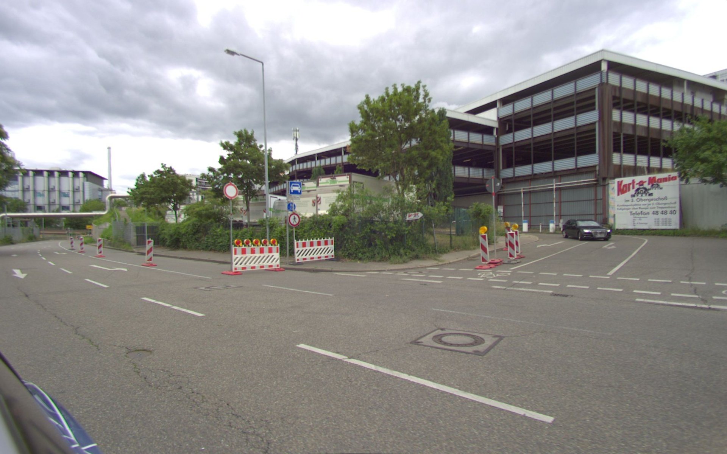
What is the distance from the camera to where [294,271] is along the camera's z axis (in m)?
14.7

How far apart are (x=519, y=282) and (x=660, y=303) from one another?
10.7 feet

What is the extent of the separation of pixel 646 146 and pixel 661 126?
11660mm

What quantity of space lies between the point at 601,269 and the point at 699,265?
354 cm

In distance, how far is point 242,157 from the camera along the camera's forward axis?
2585 centimetres

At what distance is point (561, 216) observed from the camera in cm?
3982

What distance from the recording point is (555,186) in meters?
40.5

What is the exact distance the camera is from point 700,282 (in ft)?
31.8

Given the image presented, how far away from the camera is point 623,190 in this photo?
109ft

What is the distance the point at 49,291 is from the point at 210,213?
2085 centimetres

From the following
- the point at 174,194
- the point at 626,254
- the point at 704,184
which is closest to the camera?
the point at 626,254

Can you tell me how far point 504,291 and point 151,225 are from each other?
35693 millimetres

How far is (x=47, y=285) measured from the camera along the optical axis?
34.4 ft

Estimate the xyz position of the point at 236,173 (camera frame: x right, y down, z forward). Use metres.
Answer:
(-8.85, -3.73, 27.51)

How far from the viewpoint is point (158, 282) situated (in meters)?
11.2

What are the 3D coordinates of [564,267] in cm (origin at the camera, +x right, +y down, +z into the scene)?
(721, 140, 1317)

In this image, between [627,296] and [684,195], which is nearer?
[627,296]

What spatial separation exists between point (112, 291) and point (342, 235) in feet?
35.9

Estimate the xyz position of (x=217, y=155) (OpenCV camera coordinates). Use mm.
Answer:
(-9565, -4661, 25797)

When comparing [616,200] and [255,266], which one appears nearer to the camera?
[255,266]

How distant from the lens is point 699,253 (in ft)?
52.0

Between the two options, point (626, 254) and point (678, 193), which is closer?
point (626, 254)

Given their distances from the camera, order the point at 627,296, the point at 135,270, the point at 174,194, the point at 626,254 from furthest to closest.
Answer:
the point at 174,194
the point at 626,254
the point at 135,270
the point at 627,296
